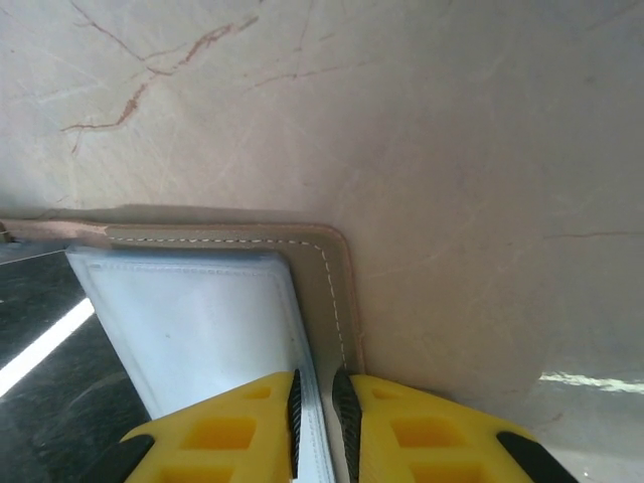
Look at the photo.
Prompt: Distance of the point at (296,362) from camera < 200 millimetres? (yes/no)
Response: yes

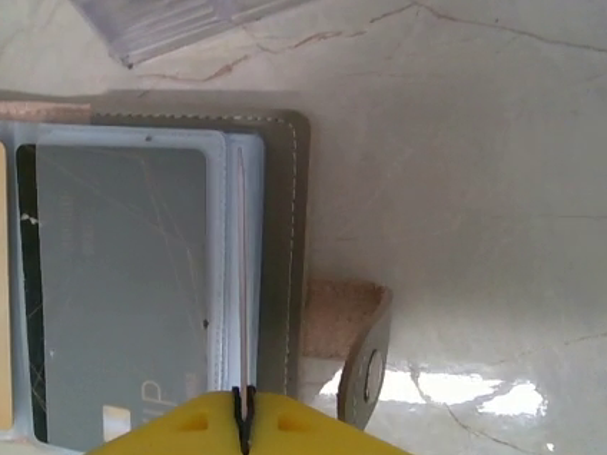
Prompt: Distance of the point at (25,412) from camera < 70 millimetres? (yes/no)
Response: no

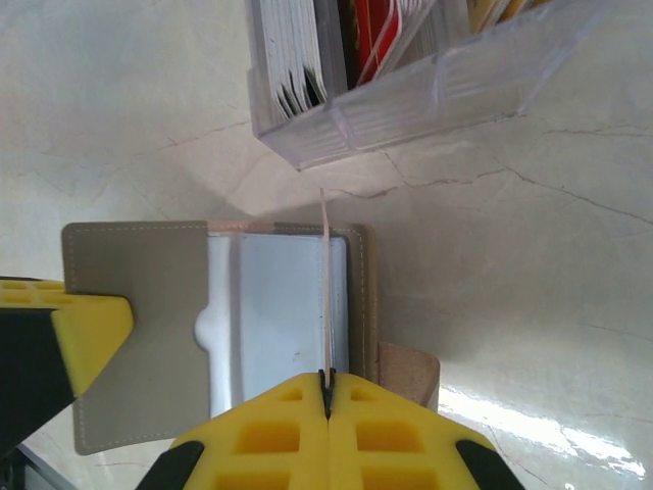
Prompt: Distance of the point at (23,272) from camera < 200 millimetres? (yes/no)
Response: no

